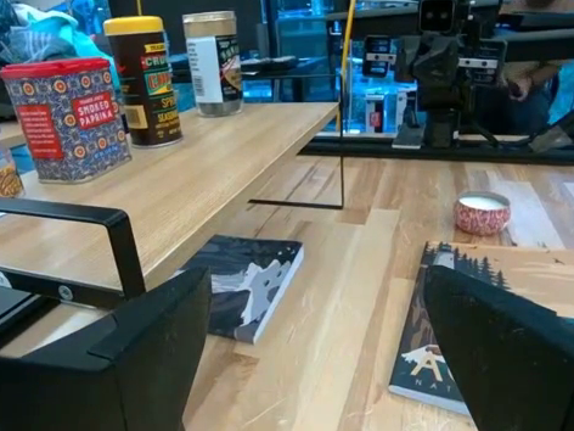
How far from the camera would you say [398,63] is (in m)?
0.535

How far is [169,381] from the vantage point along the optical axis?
2.91 inches

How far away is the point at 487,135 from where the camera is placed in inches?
27.69

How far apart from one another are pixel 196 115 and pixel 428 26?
33.3 cm

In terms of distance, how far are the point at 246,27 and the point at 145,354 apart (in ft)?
9.895

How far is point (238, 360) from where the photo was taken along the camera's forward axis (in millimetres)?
311

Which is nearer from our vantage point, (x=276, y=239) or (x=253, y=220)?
(x=276, y=239)

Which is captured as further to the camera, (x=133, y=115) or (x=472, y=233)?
(x=472, y=233)

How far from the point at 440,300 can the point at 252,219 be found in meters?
0.454

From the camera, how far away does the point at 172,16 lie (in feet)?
9.199

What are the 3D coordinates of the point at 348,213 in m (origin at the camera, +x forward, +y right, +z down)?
(0.541, 0.083, -0.002)

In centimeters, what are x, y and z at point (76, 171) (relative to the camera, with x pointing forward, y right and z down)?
(27.0, -14.7, -3.1)

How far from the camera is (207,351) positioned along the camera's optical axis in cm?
32.3

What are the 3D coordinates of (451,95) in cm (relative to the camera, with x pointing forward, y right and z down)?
(65.9, 27.4, -19.9)

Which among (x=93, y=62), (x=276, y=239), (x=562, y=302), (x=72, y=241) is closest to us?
(x=72, y=241)

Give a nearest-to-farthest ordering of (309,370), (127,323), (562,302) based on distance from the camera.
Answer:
(127,323), (309,370), (562,302)

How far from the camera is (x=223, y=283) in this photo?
397 mm

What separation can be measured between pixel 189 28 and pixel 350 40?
2.397 feet

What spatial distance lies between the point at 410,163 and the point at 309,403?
0.526 metres

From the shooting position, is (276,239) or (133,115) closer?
(133,115)

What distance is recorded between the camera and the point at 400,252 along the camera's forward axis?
440 mm

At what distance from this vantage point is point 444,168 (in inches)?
26.44

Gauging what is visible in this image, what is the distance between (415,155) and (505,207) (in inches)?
11.36
